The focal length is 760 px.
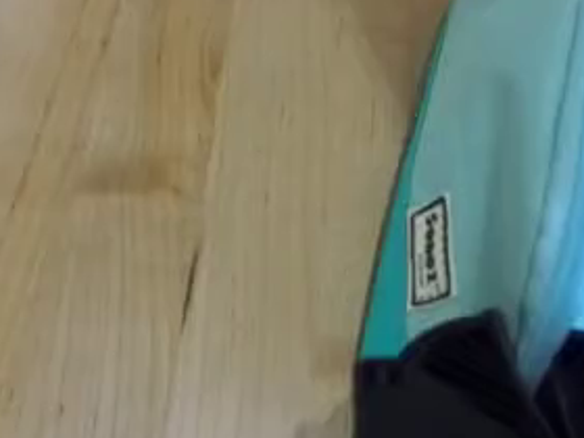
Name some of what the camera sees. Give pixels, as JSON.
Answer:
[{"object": "bag", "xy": [537, 176]}]

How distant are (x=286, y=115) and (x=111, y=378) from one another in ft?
0.394

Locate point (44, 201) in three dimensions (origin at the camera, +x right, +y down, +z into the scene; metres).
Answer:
(-0.088, -0.006, 0.279)

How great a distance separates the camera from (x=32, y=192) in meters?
0.280

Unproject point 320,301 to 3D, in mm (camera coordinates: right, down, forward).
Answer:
(10, 29, 265)

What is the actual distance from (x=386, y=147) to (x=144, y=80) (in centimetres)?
9.8

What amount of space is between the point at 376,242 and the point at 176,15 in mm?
129

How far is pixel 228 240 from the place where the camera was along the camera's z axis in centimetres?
27.5

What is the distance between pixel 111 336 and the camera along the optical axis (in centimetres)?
25.6

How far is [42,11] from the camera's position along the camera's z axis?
1.046 feet

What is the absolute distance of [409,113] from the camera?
0.999 feet

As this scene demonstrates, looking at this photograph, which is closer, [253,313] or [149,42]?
[253,313]

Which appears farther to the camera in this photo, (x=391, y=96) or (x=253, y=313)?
(x=391, y=96)

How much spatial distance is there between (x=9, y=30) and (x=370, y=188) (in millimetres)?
157

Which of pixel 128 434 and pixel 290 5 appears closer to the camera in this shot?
pixel 128 434

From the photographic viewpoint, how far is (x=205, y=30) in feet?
1.047

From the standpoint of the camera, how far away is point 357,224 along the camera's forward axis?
0.920 feet

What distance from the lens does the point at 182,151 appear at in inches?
11.47
